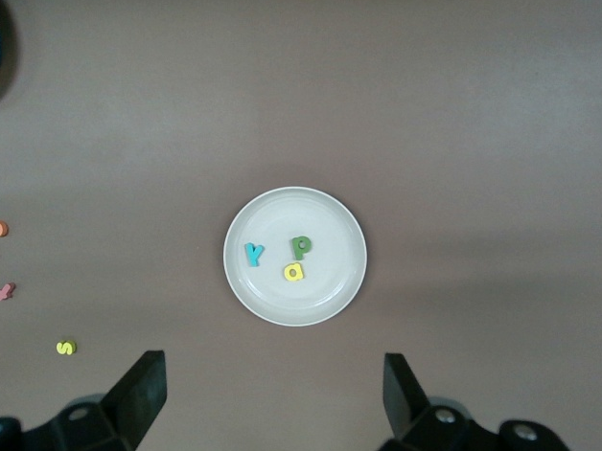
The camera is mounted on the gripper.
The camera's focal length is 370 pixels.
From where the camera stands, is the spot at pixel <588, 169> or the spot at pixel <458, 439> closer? The spot at pixel <458, 439>
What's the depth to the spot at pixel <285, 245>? Approximately 53 centimetres
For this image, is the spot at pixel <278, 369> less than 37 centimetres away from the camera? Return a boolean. False
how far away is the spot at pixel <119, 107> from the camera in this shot Approximately 52 centimetres
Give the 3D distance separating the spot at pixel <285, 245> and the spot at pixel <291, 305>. Approximately 9 centimetres
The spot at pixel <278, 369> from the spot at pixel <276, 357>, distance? Approximately 2 centimetres
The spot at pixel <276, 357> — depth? Approximately 56 centimetres
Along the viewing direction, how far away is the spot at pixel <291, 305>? Approximately 54 centimetres
